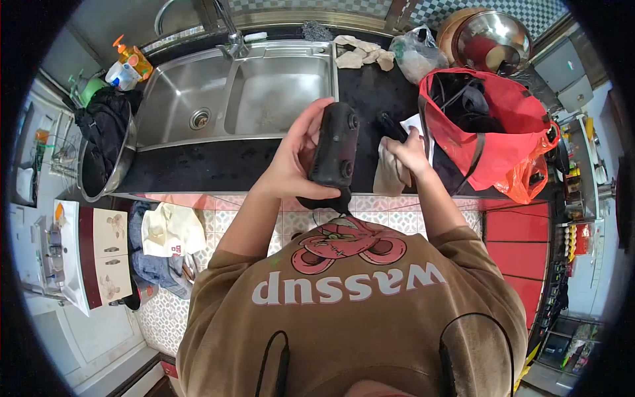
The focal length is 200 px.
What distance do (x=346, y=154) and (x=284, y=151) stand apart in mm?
80

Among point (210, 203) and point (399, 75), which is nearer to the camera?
point (399, 75)

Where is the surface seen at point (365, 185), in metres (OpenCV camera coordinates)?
(0.116, -0.044, 0.526)

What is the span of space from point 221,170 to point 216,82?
0.525 metres

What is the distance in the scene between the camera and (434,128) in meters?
0.484

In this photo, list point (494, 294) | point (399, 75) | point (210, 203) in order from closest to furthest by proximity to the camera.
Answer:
point (494, 294), point (399, 75), point (210, 203)

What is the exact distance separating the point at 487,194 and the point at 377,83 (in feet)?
5.568

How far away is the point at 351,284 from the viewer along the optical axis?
200mm

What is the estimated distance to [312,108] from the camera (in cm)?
23.2

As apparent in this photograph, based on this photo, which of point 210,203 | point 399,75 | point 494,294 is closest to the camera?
point 494,294

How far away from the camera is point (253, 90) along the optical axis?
629mm

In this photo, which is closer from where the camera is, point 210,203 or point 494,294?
point 494,294

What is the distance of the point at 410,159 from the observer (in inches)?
15.03

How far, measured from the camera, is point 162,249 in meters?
0.892

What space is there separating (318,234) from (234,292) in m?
0.159

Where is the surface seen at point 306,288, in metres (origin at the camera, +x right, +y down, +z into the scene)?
(-0.016, 0.091, 0.201)

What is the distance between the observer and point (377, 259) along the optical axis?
21.5 centimetres

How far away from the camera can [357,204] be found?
54.19 inches

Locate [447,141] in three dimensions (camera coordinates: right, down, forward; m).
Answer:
(0.360, -0.171, 0.480)

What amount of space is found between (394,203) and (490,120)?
3.418 feet

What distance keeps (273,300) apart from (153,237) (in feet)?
3.608

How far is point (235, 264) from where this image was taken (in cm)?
28.9
